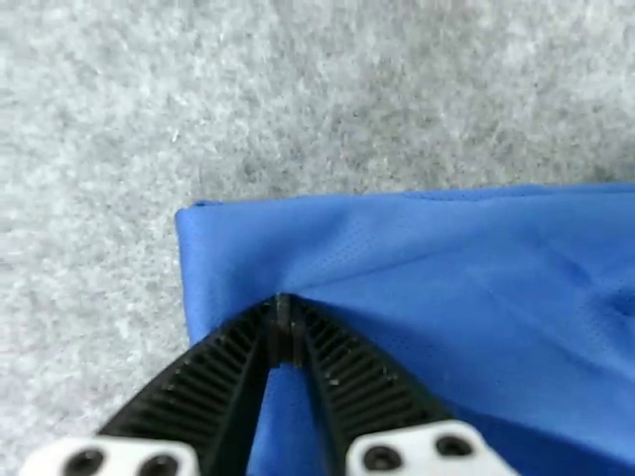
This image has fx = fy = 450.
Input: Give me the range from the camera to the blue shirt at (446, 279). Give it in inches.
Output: Roughly 4.7 in.
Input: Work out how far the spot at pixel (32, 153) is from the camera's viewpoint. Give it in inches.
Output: Roughly 4.3 in.
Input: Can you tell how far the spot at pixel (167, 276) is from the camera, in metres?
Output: Roughly 0.115 m.
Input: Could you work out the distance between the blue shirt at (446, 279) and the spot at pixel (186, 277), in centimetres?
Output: Roughly 6.8 cm.
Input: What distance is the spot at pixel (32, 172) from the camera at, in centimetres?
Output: Roughly 11.1 cm.
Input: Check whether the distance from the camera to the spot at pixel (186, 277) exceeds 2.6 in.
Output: Yep.
